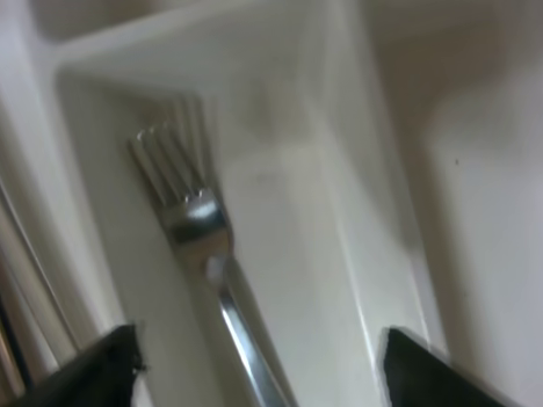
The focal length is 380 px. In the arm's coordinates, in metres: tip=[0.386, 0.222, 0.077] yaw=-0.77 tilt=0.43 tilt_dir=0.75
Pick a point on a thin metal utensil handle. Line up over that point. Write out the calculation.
Thin metal utensil handle: pixel (245, 343)
Where the gripper would land: (252, 282)
Offset right in the image ≈ -0.003 m
Offset up in the image ≈ -0.028 m
Image right, in the arm's axes = (cos(yaw), sin(yaw)) = (cos(-0.77), sin(-0.77)) = (0.718, -0.696)
Image up, in the arm's axes = (-sin(yaw), cos(yaw)) = (0.696, 0.718)
Move = offset right × image right + offset up × image up = -0.003 × (0.718, -0.696) + (-0.028) × (0.696, 0.718) = (-0.022, -0.018) m
New position = tip + move = (0.386, 0.222) + (-0.022, -0.018) = (0.364, 0.204) m
Distance to move = √((-0.022)² + (-0.018)²) = 0.028 m
Lined up to begin with (within 0.02 m)? 0.028 ≥ 0.02, so no
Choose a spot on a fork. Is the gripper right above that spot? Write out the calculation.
Fork: pixel (192, 213)
Where the gripper would land: (252, 282)
Offset right in the image ≈ -0.027 m
Offset up in the image ≈ 0.032 m
Image right, in the arm's axes = (cos(yaw), sin(yaw)) = (cos(-0.77), sin(-0.77)) = (0.718, -0.696)
Image up, in the arm's axes = (-sin(yaw), cos(yaw)) = (0.696, 0.718)
Move = offset right × image right + offset up × image up = -0.027 × (0.718, -0.696) + 0.032 × (0.696, 0.718) = (0.003, 0.042) m
New position = tip + move = (0.386, 0.222) + (0.003, 0.042) = (0.389, 0.264) m
Distance to move = √(0.003² + 0.042²) = 0.042 m
Lined up (within 0.02 m)? 0.042 ≥ 0.02, so no
